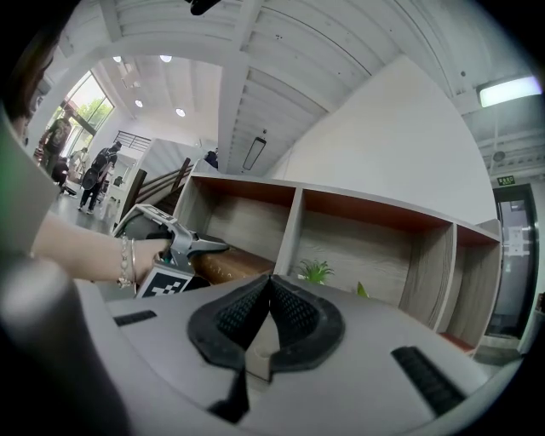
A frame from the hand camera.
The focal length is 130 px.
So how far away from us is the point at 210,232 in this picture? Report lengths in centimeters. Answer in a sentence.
The distance from the camera to the point at 210,232 is 41.1 centimeters.
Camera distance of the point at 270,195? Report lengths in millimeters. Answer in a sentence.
The point at 270,195 is at a depth of 302 millimeters.
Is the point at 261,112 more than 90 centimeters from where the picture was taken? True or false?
True
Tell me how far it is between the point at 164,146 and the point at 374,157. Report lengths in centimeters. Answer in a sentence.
The distance from the point at 164,146 to the point at 374,157 is 384.1 centimeters.
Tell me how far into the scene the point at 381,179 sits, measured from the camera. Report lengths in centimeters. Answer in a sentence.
The distance from the camera to the point at 381,179 is 54.3 centimeters.
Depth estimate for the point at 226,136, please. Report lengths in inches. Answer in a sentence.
In camera coordinates, the point at 226,136 has a depth of 82.8 inches.
